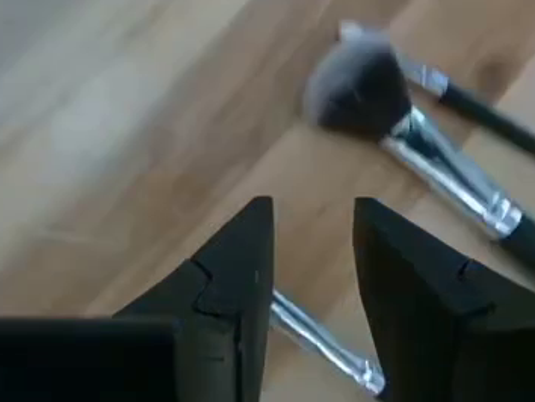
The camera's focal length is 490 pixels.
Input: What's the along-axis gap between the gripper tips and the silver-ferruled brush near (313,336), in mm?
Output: 15 mm
